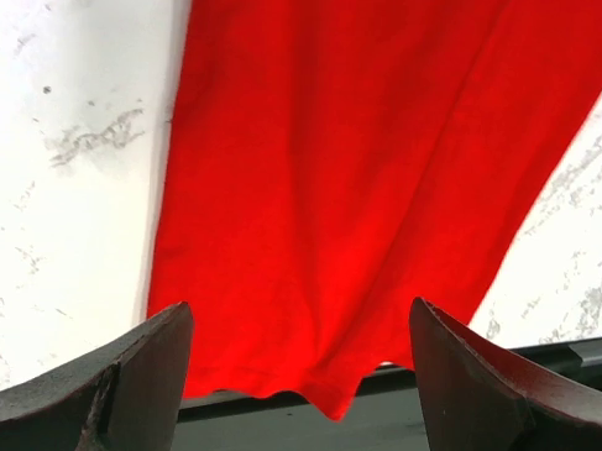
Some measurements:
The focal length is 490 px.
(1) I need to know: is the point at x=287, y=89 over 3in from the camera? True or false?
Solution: true
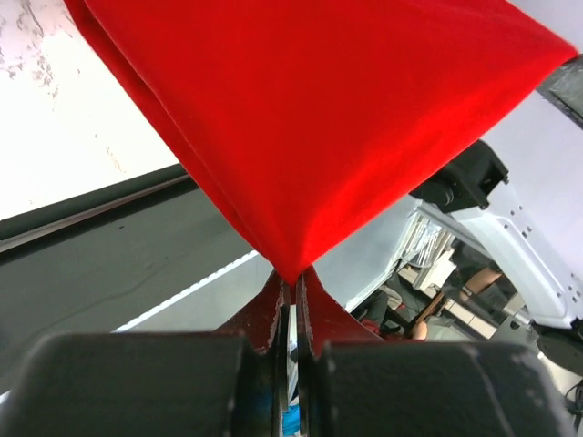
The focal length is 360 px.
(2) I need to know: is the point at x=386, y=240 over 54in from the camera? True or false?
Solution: false
